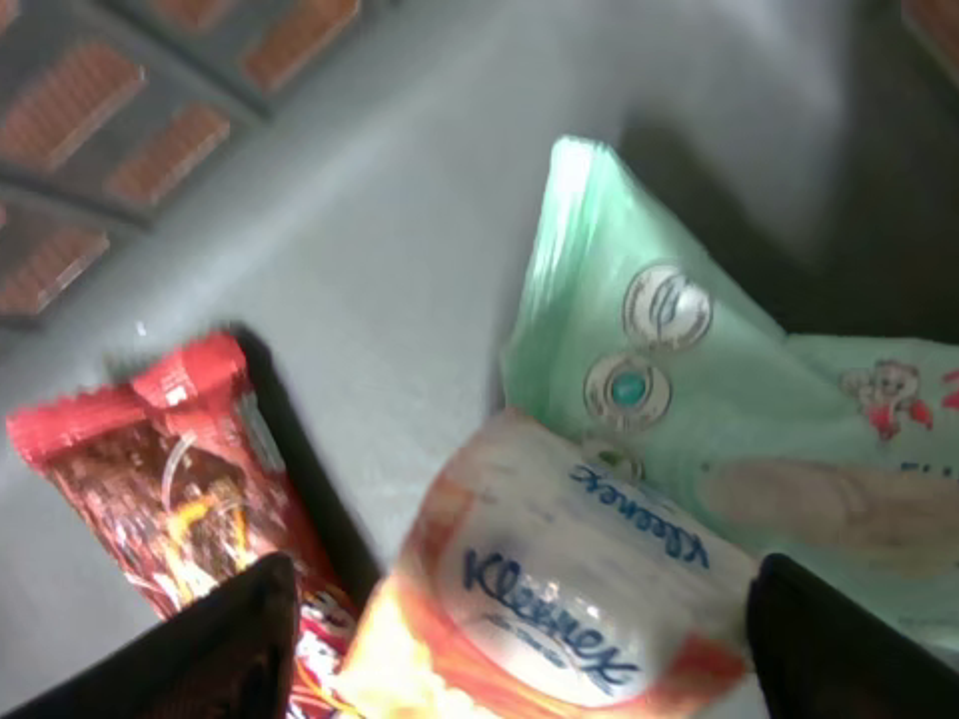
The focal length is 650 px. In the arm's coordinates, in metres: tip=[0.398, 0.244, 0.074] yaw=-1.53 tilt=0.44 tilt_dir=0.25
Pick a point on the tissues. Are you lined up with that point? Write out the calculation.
Tissues: pixel (548, 580)
Spot straight below the gripper: (514, 590)
Error right in the image ≈ 0.005 m
Error up in the image ≈ 0.002 m
Image right, in the arm's axes = (cos(yaw), sin(yaw)) = (cos(-1.53), sin(-1.53)) = (0.041, -0.999)
Image up, in the arm's axes = (-sin(yaw), cos(yaw)) = (0.999, 0.041)
Move = error right × image right + error up × image up = 0.005 × (0.041, -0.999) + 0.002 × (0.999, 0.041) = (0.002, -0.005) m
Target = tip + move = (0.398, 0.244) + (0.002, -0.005) = (0.400, 0.239) m
Length of the move = √(0.002² + (-0.005)²) = 0.005 m
Lined up (within 0.02 m)? 0.005 < 0.02, so yes
